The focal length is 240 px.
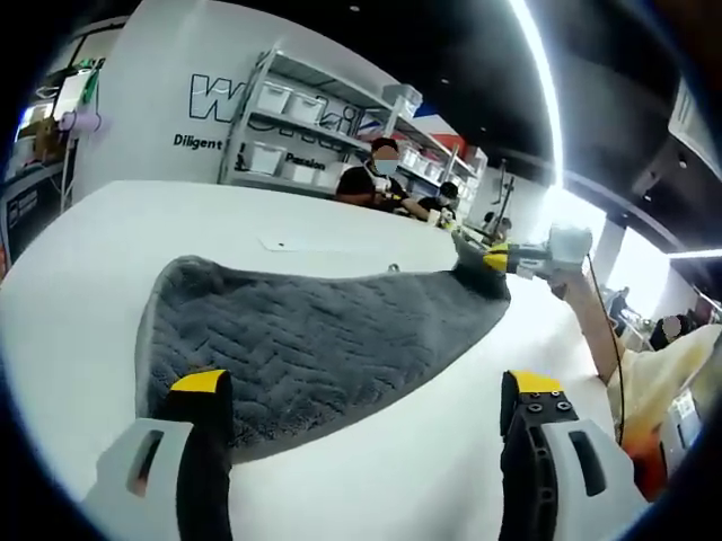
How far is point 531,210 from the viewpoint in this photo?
494.9cm

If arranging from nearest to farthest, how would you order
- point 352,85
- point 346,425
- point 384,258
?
point 346,425 → point 384,258 → point 352,85

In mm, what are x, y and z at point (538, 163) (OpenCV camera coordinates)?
(3933, -2421, 3963)

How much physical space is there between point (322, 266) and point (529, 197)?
6626mm

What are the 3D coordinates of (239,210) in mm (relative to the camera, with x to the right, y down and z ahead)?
(-294, -142, 494)

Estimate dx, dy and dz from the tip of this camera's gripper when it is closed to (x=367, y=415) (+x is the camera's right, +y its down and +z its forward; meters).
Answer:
(0.004, 0.048, 0.017)

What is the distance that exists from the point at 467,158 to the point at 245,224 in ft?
18.208

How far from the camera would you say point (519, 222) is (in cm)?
522.9

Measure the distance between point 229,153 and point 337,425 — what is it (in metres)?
2.478

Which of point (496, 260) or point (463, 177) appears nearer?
point (496, 260)

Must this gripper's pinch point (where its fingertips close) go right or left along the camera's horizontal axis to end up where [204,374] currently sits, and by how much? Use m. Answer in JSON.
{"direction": "left", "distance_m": 0.072}

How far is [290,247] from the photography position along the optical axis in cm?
37.8

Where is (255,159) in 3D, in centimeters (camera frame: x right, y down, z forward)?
(-97.0, -98.3, 179.2)

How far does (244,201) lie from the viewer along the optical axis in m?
0.586

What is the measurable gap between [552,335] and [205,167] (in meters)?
2.723

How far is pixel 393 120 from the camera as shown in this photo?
2280mm

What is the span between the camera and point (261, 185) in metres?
2.296

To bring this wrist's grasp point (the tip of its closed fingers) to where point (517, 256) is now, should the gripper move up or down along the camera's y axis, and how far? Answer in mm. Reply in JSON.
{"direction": "up", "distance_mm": 75}

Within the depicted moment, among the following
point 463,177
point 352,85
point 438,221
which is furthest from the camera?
point 463,177

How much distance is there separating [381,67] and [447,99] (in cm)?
124.2

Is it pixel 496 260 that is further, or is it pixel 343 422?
pixel 496 260

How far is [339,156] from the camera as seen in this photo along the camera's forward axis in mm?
2812

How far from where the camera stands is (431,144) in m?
3.278

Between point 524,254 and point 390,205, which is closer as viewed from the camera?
point 524,254

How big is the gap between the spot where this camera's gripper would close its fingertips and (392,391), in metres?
0.062

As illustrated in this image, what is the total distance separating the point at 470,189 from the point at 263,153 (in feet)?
14.631

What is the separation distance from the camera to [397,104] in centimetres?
220.5
